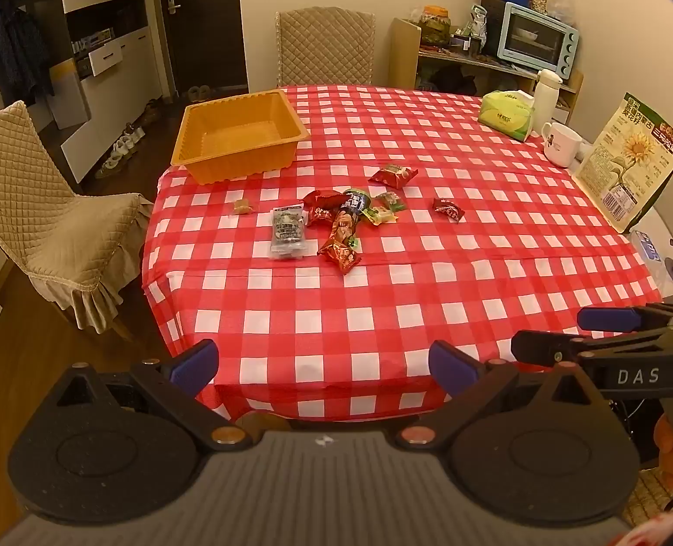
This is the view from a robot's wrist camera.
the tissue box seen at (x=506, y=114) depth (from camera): 64.6cm
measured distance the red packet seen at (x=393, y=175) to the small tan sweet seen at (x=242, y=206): 23.4cm
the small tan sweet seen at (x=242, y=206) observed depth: 44.7cm
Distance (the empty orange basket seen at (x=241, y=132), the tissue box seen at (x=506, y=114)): 62.7cm
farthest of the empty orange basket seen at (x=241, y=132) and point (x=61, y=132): Point (x=61, y=132)
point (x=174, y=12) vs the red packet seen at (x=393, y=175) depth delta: 161.9cm
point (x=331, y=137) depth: 60.8cm
